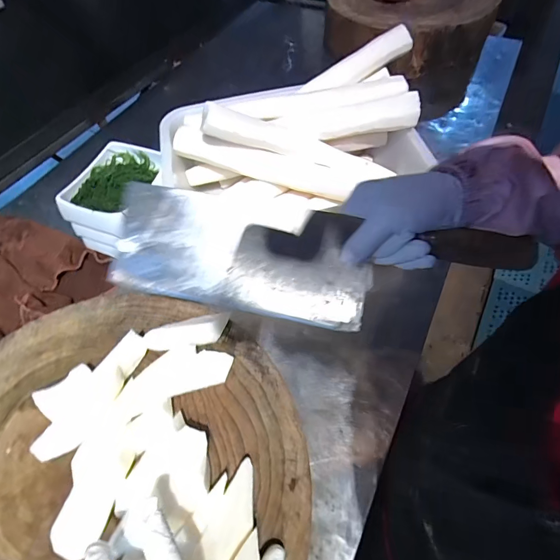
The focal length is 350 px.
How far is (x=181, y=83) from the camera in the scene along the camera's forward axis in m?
1.254

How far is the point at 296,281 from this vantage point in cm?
34.1

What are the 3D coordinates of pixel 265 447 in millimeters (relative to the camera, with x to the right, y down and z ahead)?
(-14, 161, 340)

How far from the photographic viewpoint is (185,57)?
122.9cm

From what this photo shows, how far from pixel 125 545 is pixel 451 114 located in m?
0.843

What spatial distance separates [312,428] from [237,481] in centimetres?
15.7

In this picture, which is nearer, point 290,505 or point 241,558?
point 241,558

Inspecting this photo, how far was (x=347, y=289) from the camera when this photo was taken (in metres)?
0.335

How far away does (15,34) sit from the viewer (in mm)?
1047

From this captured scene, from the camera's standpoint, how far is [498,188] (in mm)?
304

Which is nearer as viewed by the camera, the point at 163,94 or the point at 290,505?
the point at 290,505

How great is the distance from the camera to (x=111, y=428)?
1.128ft

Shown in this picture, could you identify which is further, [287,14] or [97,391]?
[287,14]

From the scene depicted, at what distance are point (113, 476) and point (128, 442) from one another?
0.030 metres

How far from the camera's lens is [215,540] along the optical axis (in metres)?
0.283

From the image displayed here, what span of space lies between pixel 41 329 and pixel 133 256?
0.179 metres

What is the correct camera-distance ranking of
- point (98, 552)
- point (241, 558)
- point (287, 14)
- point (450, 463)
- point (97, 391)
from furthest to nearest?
point (287, 14) > point (97, 391) > point (241, 558) > point (98, 552) > point (450, 463)

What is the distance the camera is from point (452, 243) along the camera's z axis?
319 mm

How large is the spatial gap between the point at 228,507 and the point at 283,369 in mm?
210

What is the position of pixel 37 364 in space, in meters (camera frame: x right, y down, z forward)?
(-0.269, 0.094, 0.394)

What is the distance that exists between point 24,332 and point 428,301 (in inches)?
20.63

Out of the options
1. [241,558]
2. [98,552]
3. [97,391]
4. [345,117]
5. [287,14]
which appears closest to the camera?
[98,552]

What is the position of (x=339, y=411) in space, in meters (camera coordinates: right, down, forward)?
(0.077, 0.169, 0.455)
